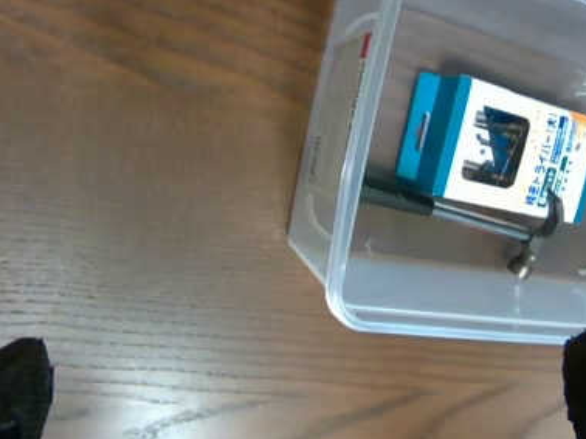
Q: From the jaws, how far left or right is the box at (498, 148)? Give it in centimeters.
A: Right: 11.0 cm
Q: Tell me the distance from the viewpoint to the container at (467, 5). Give it in centimeters.
A: 31.5 cm
Q: Would the gripper have to move left or right to meet the container at (467, 5)?
A: Right
Q: From what the wrist cam shows, up or down to be dead-on the container at (467, 5)?
A: Up
